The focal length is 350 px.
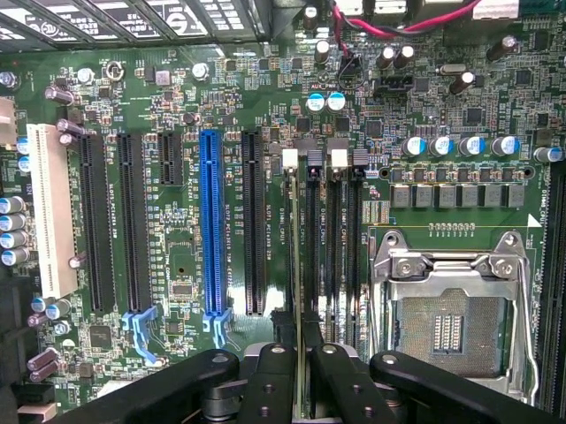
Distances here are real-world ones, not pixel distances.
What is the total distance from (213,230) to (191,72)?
7.8cm

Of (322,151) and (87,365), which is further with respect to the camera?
(87,365)

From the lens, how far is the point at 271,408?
74 mm

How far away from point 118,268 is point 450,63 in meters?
0.195

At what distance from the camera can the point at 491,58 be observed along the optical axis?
0.516 feet

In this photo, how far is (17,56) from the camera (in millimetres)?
174

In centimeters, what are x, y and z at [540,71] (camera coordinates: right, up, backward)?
(11.9, 6.7, -15.8)

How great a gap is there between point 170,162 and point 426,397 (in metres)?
0.140

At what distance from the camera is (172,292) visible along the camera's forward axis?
0.183 meters

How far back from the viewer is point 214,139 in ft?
0.537

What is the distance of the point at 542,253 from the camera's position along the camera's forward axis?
6.56 inches

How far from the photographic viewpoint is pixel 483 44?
6.22 inches

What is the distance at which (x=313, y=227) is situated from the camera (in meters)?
0.172

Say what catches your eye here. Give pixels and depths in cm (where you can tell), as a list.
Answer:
- silver processor socket (451,328): 17.2 cm
- ram (302,340)
- motherboard (176,107): 17.2 cm

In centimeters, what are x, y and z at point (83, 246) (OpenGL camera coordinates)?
(-10.6, -1.6, -18.5)

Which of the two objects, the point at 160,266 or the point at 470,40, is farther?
the point at 160,266

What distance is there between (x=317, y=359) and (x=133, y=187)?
126 mm

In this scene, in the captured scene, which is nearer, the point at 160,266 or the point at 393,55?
the point at 393,55
